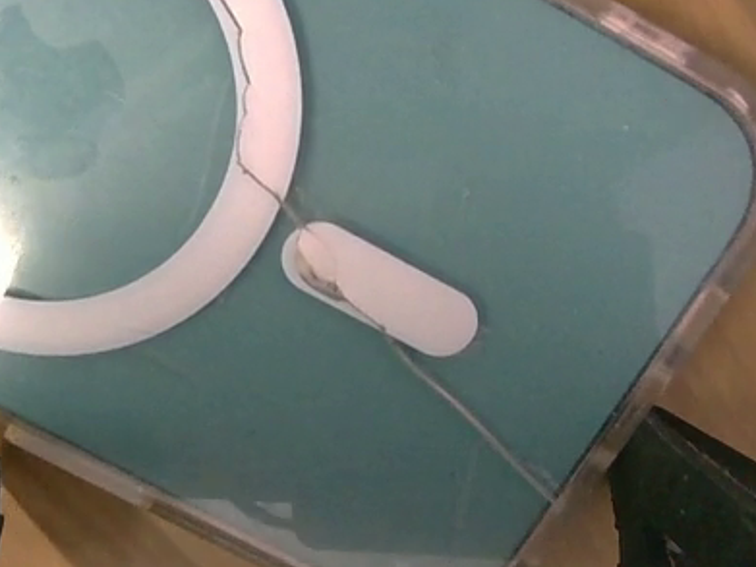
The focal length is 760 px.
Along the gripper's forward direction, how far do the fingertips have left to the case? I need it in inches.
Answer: 0.5 in
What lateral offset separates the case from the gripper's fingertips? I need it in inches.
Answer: 1.3 in to the left
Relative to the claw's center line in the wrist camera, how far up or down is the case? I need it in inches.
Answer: 1.7 in up
